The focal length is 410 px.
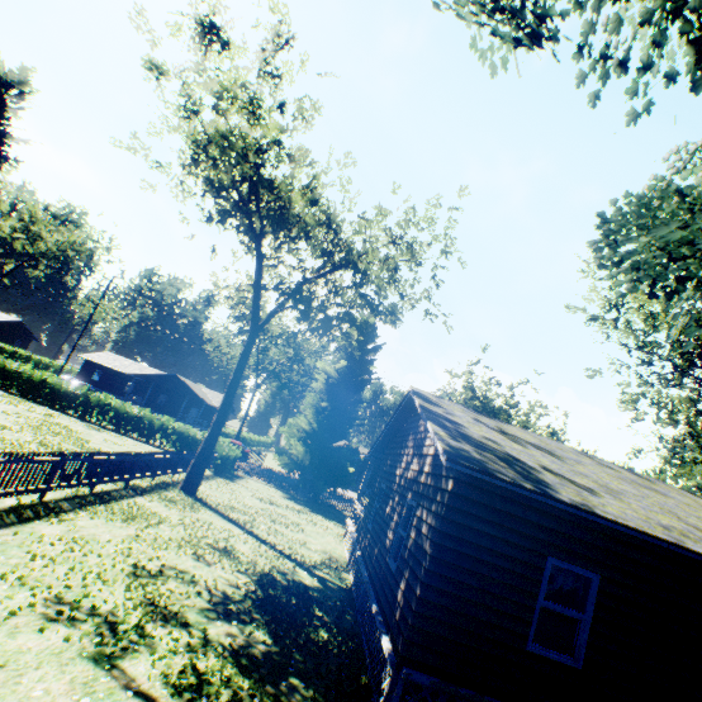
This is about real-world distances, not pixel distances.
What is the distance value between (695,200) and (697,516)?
746 centimetres

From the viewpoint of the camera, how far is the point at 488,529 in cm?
713

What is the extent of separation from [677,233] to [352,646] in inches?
434

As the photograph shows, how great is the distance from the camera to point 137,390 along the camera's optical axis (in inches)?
2412

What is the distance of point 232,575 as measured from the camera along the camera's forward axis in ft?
35.6

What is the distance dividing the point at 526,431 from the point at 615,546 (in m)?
5.49

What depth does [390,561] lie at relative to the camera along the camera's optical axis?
9.53m

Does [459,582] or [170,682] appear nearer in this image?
[170,682]

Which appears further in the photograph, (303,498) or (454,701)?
(303,498)

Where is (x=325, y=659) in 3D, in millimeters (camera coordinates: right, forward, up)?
(-517, 8087, -6354)

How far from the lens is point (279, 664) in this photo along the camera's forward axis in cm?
738

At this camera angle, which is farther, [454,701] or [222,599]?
[222,599]

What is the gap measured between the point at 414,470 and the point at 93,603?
7.20m

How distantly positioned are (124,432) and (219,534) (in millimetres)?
20467

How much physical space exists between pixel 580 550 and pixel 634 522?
1300 mm

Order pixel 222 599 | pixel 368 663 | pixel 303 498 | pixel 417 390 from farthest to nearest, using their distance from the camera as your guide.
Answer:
pixel 303 498
pixel 417 390
pixel 222 599
pixel 368 663

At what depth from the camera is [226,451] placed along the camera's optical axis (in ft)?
94.0

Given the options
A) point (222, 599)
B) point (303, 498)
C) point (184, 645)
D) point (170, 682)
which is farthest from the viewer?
point (303, 498)

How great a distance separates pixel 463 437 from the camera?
7.95 m

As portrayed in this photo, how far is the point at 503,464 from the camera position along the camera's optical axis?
22.8 ft

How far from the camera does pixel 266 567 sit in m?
12.5

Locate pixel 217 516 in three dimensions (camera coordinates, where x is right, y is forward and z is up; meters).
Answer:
(-5.41, 16.57, -6.80)

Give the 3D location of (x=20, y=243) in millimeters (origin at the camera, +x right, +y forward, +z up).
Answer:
(-40948, 53421, 13119)
